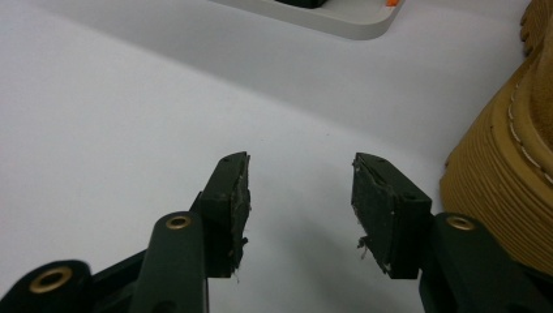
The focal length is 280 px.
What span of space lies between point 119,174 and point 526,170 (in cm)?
17.2

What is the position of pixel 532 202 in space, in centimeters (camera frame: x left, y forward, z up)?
(-7.9, 8.6, -1.4)

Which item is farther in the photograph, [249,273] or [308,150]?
[308,150]

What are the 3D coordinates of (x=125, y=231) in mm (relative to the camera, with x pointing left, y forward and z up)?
(70, 131, -35)

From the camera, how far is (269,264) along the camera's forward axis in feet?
0.393

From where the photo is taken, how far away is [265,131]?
0.159m

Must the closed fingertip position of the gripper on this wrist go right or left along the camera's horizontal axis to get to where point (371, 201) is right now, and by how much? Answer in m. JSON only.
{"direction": "right", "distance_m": 0.019}

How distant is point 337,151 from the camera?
0.149m

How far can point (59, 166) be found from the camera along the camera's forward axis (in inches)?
6.08

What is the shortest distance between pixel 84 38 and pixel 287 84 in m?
0.171

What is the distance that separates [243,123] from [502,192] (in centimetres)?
12.1

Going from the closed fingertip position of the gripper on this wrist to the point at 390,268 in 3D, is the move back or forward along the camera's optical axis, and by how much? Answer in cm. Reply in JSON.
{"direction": "back", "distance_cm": 3.9}

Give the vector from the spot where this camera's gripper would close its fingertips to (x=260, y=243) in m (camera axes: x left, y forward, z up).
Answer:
(0.016, 0.012, -0.032)

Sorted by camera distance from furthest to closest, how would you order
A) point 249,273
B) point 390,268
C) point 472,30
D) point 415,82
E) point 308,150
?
point 472,30, point 415,82, point 308,150, point 249,273, point 390,268

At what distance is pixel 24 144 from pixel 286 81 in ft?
0.526

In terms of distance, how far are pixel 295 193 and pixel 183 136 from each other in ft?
0.238

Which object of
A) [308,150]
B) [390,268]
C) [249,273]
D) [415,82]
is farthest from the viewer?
[415,82]

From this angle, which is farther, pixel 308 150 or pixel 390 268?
pixel 308 150

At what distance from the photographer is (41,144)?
0.539 feet

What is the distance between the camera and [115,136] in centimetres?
16.4

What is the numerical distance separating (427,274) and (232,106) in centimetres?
13.4

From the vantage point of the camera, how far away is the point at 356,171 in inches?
3.73

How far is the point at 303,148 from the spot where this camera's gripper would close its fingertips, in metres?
0.041

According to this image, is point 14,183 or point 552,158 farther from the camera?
point 14,183

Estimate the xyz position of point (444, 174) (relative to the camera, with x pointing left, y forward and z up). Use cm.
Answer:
(-7.9, 13.2, -0.8)

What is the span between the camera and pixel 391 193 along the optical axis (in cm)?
7.2

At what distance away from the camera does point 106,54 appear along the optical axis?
0.684 ft
